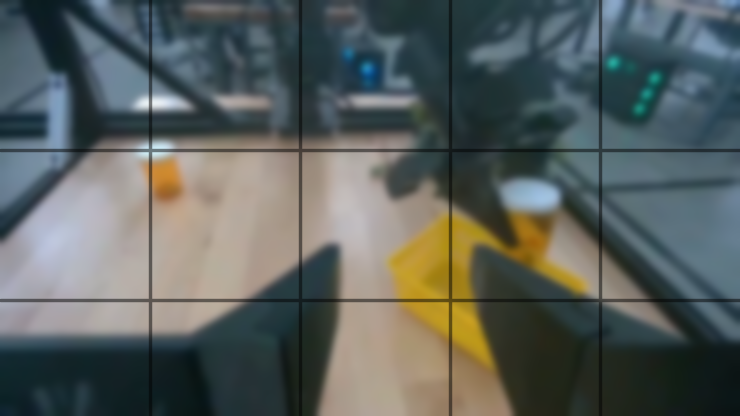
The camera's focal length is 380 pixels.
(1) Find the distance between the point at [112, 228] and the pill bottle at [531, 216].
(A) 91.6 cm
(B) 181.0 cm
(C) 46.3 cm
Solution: C
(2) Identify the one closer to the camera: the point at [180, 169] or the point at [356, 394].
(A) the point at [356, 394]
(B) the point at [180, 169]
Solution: A
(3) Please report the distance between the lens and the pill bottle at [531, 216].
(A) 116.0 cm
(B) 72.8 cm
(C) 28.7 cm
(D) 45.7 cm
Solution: C
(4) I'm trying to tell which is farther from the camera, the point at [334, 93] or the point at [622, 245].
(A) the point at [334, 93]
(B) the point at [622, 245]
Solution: A
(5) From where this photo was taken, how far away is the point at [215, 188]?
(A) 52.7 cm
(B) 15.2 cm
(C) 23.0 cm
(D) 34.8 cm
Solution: A
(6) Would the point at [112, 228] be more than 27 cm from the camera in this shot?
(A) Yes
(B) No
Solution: A
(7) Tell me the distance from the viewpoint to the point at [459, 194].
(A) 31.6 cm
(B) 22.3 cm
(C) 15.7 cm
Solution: A
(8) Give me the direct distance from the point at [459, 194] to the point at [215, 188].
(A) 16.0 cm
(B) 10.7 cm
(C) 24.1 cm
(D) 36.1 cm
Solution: D
